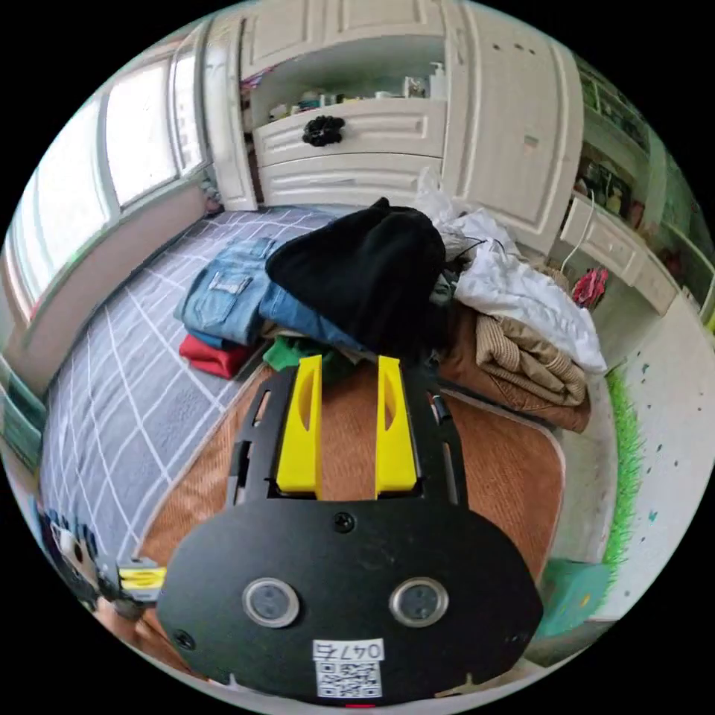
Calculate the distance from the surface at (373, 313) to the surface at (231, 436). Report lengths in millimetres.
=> 340 millimetres.
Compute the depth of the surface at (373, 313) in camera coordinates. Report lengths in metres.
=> 0.284 metres.
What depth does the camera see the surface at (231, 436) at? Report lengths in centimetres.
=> 34.0 centimetres.
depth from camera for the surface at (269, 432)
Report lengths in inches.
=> 2.9 inches.
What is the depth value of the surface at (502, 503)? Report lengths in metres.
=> 0.256 metres.
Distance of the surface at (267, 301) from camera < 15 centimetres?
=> No.
